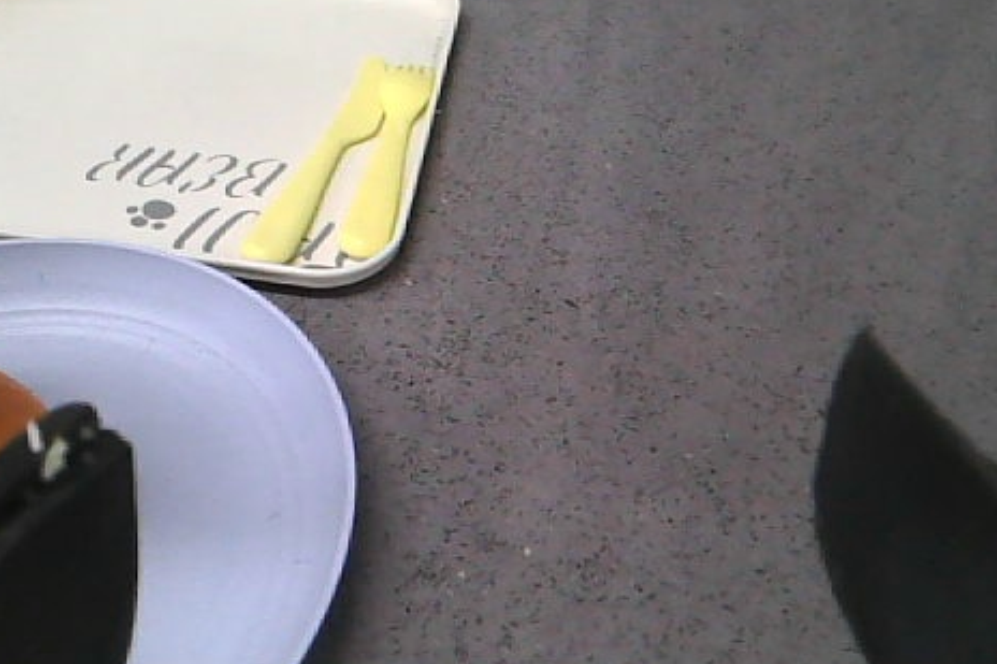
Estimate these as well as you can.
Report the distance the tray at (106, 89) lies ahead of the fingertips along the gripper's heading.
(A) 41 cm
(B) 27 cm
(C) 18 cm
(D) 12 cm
(A)
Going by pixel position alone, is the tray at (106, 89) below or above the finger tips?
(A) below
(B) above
(B)
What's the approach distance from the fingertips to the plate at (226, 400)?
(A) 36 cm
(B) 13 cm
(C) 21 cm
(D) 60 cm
(C)
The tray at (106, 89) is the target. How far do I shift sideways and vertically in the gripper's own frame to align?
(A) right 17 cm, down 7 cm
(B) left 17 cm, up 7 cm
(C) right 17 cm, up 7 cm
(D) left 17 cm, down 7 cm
(D)
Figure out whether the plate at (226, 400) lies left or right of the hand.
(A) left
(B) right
(A)
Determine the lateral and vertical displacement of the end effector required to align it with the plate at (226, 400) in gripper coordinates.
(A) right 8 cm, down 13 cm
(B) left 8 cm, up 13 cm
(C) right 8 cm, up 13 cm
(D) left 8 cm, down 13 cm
(D)
